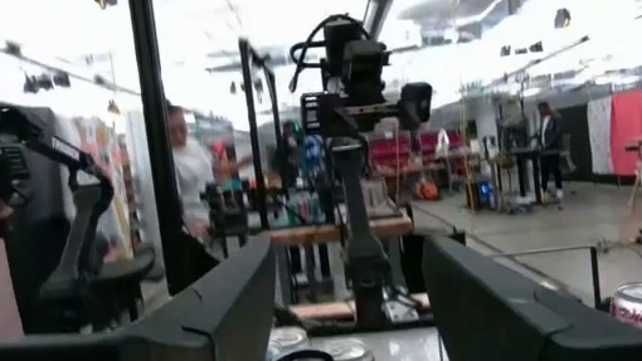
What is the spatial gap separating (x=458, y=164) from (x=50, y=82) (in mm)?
4294

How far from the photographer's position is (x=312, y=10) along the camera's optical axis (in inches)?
181.28

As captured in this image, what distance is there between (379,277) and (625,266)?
10.994 feet

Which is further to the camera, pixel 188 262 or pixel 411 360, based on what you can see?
pixel 188 262

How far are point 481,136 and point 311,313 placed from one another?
4.701 m

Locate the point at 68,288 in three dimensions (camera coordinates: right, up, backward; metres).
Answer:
(-0.501, -0.215, -0.786)

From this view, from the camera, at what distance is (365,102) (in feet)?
1.804

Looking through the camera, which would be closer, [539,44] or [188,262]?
[188,262]

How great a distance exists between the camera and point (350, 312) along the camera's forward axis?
80.3 cm

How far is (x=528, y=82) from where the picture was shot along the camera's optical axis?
16.339ft

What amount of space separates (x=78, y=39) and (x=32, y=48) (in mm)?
391

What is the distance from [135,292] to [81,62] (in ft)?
7.529

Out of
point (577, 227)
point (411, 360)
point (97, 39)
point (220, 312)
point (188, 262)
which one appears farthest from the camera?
point (577, 227)

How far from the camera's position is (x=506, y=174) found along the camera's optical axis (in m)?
4.963

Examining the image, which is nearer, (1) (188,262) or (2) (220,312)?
(2) (220,312)

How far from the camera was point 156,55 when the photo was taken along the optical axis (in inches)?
29.77

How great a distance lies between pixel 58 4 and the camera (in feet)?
10.528

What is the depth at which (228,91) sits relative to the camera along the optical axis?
467.9cm

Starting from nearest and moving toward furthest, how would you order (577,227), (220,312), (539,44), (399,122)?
(220,312), (399,122), (577,227), (539,44)

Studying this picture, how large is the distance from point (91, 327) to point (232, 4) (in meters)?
4.123

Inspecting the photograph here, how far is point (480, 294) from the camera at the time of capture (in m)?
0.078

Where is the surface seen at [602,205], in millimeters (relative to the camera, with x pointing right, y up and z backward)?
(3261, -294, -4771)

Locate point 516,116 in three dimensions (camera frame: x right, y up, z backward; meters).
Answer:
(2.342, 0.766, -4.950)
